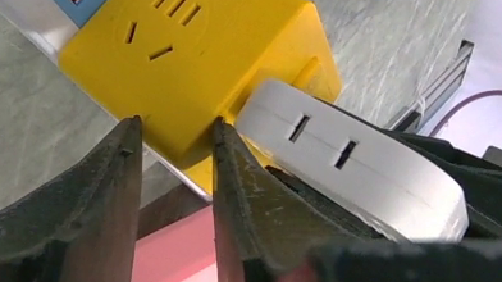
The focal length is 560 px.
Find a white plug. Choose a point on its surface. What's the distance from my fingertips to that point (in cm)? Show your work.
Where the fingertips would meet: pixel (176, 131), depth ≈ 14.9 cm
White plug: pixel (372, 174), depth ≈ 11.8 cm
Forward = object depth - fingertip depth = 11.8 - 14.9 = -3.1 cm
Right of the fingertips ≈ 4.3 cm
Down from the fingertips ≈ 0.6 cm
Distance = sqrt(forward^2 + right^2 + down^2) = sqrt((-3.1)^2 + 4.3^2 + 0.6^2) = 5.3 cm
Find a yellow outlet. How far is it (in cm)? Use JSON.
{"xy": [199, 31], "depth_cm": 15.4}
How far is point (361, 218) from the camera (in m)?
0.122
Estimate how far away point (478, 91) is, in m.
0.829
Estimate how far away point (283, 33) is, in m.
0.147
